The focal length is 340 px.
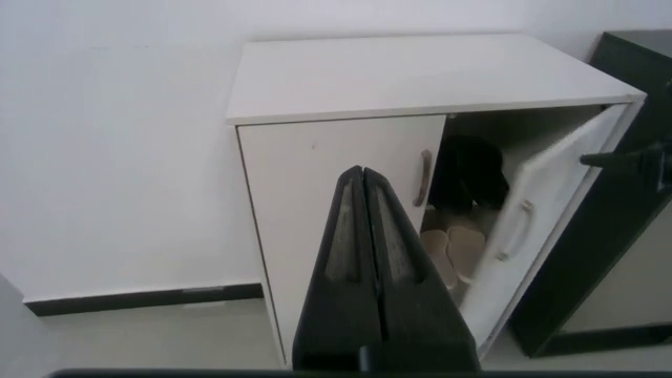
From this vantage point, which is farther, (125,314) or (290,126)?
(125,314)

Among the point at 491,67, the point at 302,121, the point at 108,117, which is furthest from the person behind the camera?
the point at 108,117

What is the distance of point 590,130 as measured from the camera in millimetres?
467

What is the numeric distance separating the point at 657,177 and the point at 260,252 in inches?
21.13

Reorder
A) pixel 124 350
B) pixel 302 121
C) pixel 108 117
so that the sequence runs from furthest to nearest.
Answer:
1. pixel 124 350
2. pixel 108 117
3. pixel 302 121

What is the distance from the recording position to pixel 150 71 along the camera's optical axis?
1.999ft

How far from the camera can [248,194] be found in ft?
1.52

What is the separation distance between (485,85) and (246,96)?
0.32 metres

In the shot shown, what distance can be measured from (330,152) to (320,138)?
0.088 ft

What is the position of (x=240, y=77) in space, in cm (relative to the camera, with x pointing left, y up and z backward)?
(13.2, 16.2, -47.3)

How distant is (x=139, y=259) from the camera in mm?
930

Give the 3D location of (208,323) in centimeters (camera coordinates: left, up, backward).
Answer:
(38.5, -39.3, -102.7)

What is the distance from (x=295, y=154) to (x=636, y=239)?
65.3 centimetres

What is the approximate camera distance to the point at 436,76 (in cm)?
48.1

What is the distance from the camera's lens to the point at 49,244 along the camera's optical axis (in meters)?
0.86

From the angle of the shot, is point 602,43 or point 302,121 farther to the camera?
point 602,43

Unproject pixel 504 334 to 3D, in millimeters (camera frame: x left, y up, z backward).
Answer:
(-510, -425, -1024)

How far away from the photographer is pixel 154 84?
0.62 metres

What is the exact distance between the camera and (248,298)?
108.9 cm

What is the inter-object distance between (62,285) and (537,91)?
1.23 metres

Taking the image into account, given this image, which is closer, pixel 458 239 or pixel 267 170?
pixel 267 170

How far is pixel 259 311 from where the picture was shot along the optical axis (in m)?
1.05

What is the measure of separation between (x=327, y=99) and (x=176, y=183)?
0.50 meters
